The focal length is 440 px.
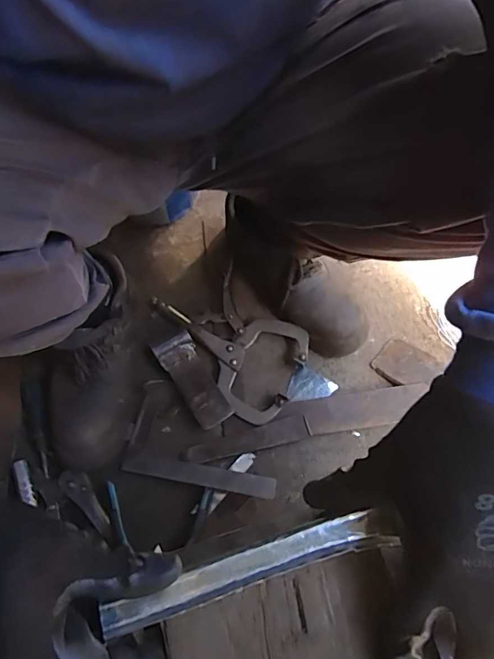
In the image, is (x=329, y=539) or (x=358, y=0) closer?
(x=329, y=539)

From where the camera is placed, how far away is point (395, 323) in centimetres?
70.4

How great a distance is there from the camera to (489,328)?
8.65 inches

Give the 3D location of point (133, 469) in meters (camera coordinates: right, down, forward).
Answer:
(-0.155, 0.191, 0.598)

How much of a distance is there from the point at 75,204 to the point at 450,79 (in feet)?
0.93

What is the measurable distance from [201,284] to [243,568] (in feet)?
1.70

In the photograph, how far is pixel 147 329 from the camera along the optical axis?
70.8 centimetres

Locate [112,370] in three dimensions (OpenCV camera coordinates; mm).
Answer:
(-181, 56, 591)

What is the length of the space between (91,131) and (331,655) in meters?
0.39

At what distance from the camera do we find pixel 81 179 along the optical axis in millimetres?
346

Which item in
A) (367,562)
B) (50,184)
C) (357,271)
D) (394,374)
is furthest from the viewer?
(357,271)

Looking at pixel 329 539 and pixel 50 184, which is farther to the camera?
pixel 50 184

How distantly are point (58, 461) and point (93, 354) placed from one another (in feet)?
0.52

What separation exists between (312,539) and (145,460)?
1.225ft

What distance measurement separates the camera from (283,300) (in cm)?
64.0

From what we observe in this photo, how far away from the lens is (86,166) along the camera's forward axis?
34.7 cm

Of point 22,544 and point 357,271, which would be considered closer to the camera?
point 22,544

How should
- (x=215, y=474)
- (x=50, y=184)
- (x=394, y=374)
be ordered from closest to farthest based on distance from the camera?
(x=50, y=184), (x=215, y=474), (x=394, y=374)

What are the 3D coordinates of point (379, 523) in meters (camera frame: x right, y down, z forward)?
(0.088, 0.130, 0.296)

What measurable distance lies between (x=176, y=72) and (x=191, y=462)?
469 millimetres

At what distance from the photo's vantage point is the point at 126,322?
0.60 metres

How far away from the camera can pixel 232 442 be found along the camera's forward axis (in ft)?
2.02

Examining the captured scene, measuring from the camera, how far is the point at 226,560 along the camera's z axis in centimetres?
27.9
